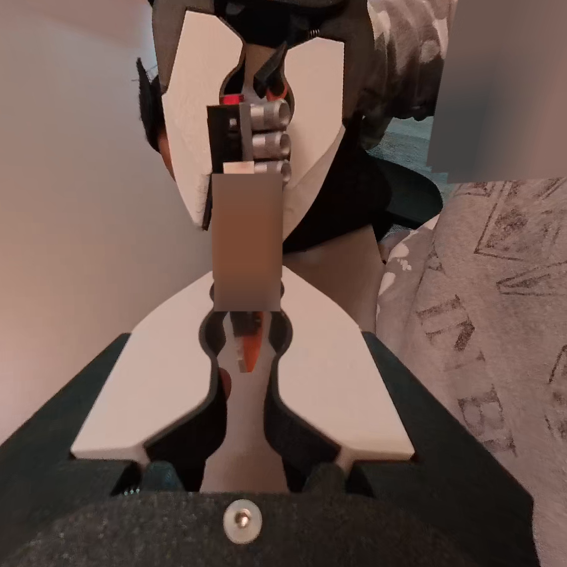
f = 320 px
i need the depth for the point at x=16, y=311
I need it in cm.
Roughly 19 cm.
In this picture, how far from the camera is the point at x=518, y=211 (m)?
Roughly 0.20 m.
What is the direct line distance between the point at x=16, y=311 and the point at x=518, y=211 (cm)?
Roughly 31 cm.
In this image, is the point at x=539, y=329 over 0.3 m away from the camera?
Nope.
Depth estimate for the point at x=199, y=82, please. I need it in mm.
Roughly 132 mm.
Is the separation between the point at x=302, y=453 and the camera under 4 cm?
Nope.
